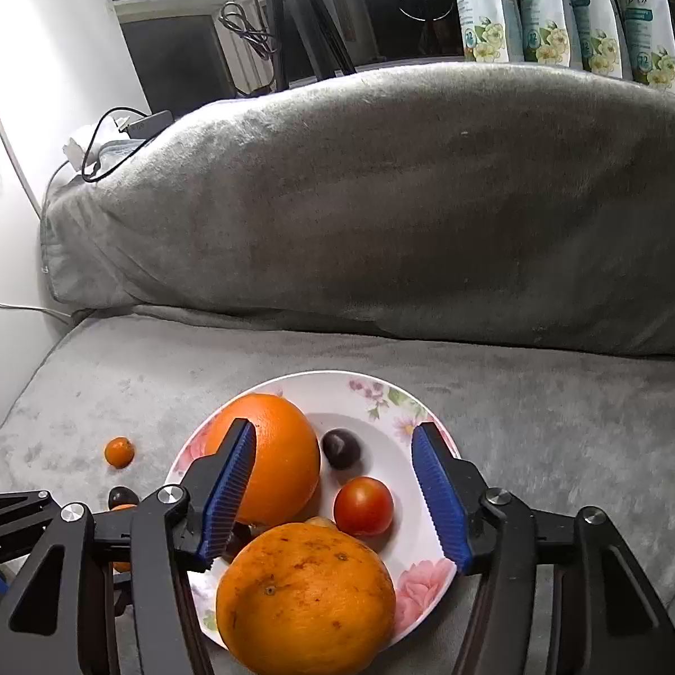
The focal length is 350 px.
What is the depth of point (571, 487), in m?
0.151
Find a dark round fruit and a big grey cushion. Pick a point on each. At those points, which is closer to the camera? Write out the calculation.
Dark round fruit: at (339, 445), depth ≈ 19.5 cm
Big grey cushion: at (542, 206), depth ≈ 16.1 cm
Depths: 16.1 < 19.5
Answer: big grey cushion
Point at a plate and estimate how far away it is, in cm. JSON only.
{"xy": [377, 410], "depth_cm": 20.6}
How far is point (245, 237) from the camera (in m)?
0.244
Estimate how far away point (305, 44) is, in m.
0.221
